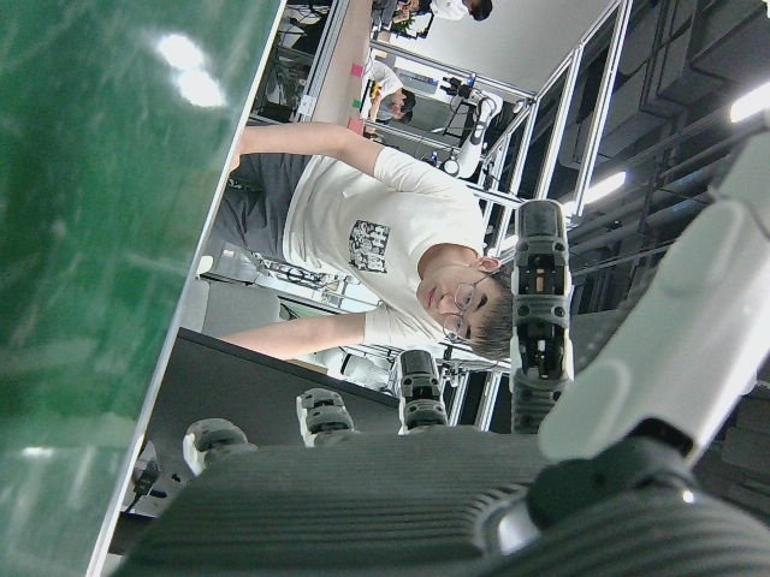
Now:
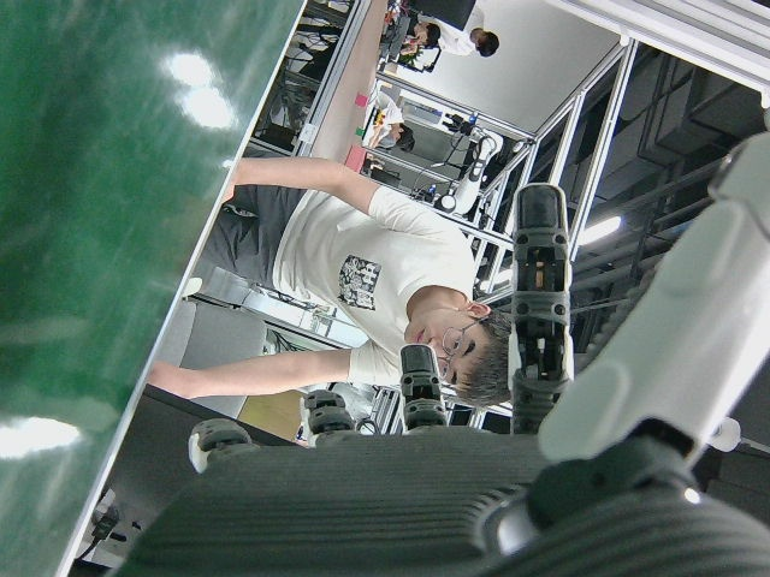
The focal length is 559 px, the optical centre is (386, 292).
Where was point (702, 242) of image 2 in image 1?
on the gripper
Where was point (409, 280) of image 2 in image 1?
[419, 240]
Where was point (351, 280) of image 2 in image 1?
[361, 245]
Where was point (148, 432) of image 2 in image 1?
[184, 379]
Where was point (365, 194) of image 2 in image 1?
[369, 156]
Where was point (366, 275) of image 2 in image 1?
[375, 239]
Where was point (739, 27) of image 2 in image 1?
out of view
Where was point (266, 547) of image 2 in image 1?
on the gripper
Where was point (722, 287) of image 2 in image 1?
on the gripper
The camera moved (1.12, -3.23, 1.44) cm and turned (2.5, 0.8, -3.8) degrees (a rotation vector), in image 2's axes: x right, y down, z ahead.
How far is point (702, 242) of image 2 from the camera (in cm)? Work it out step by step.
Same point in image 1: it moves with the camera, so can't triangulate
Depth by eye ≈ 7.8 cm
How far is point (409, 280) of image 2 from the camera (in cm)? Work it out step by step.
Same point in image 1: (419, 240)
Lens distortion: small
With the camera's turn undone = (419, 240) rotated by (-2.5, -0.8, 3.8) degrees = (414, 267)
Shift in y = 267 - 280 = -13 px
Pixels from centre = 267 - 292 = -25 px
Depth = (focal length × move down - pixels from centre × move ahead) / shift = (559 × (-3.23) - (-25) × 1.44) / (-13) = (-1805.57 - (-36)) / (-13) = -1769.57 / (-13) = 136.1 cm
